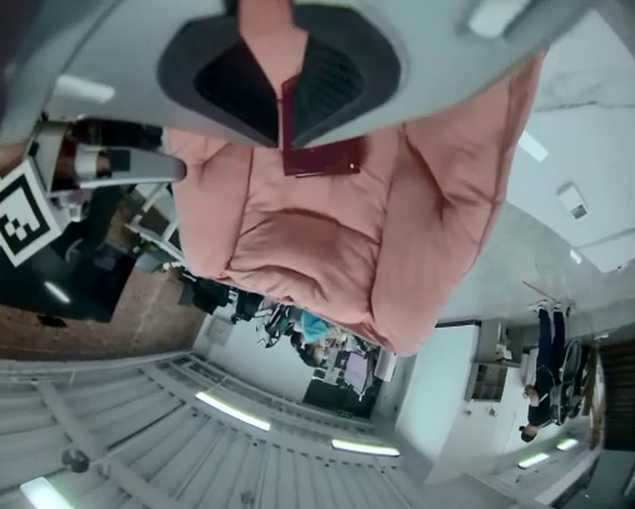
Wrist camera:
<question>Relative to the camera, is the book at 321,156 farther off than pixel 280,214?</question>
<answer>no</answer>
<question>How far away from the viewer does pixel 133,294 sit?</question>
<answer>1.827 metres</answer>
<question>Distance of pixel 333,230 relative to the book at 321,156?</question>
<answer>0.159 metres</answer>
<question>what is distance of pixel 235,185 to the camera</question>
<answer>0.418 metres</answer>
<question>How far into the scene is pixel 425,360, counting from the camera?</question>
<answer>3.455 metres</answer>
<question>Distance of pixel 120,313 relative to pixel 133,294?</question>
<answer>0.313 metres</answer>
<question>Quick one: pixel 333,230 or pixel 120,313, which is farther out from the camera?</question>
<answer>pixel 120,313</answer>
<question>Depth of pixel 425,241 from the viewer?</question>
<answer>0.292 metres</answer>
